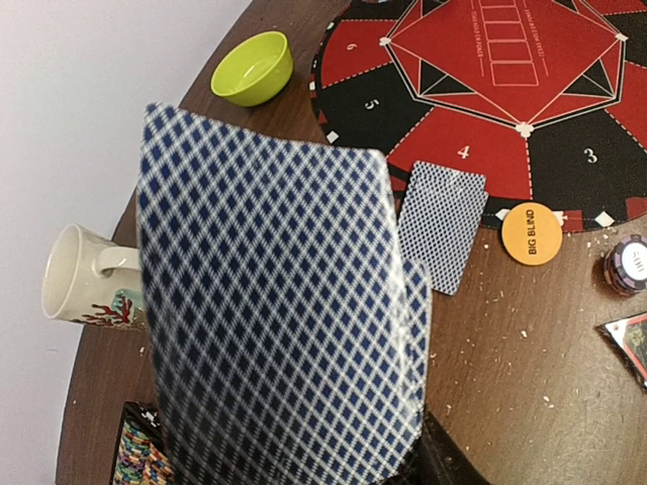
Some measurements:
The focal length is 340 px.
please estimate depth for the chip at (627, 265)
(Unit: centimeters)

17.3 centimeters

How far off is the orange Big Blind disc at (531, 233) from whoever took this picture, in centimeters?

22.6 centimeters

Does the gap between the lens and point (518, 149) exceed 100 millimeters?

yes

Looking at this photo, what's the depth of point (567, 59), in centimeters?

25.4 centimeters

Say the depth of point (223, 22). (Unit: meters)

0.527 meters

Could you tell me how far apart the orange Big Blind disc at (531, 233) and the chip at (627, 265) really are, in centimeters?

7.8 centimeters

